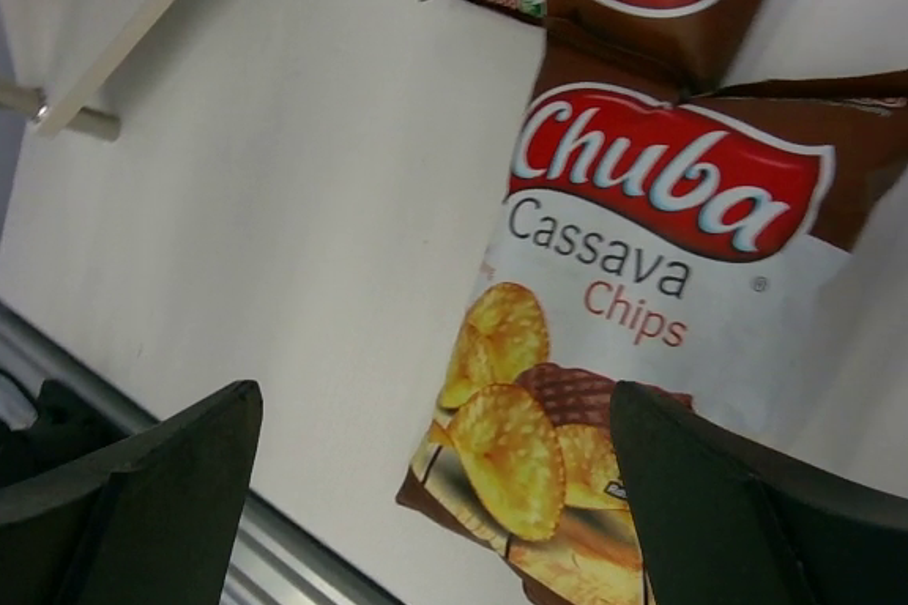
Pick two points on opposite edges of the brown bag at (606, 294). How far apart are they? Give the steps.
Actual span ≈ 13.1 cm
Edges: (492, 239), (782, 379)
Span in the image = √((782 - 492)² + (379 - 239)²) = 322 px
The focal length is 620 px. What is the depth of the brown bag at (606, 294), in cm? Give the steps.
Depth = focal length × actual span / span in the image = 620 × 13.1 / 322 = 25.2 cm
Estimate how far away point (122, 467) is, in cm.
9.2
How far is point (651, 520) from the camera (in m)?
0.121
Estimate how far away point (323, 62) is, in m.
0.435
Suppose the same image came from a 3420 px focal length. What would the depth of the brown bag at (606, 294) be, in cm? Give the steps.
Depth = focal length × actual span / span in the image = 3420 × 13.1 / 322 = 139.1 cm
